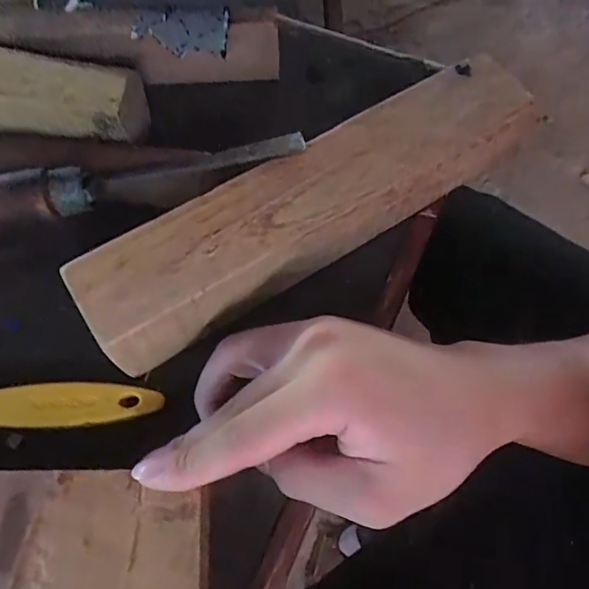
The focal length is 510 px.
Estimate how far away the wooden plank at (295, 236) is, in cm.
25.4
